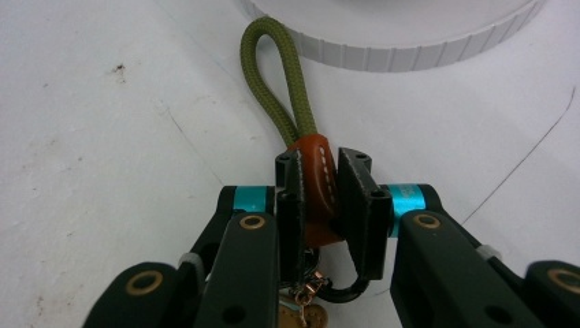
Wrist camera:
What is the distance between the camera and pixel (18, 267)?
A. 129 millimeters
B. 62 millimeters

A

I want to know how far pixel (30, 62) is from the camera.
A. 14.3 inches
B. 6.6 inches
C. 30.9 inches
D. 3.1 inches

B

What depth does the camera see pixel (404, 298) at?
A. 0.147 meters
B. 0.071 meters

B

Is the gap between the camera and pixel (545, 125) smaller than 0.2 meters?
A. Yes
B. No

A

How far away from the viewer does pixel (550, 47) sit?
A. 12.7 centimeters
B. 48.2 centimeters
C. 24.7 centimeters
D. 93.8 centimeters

A

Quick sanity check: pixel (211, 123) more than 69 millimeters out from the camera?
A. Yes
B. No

A

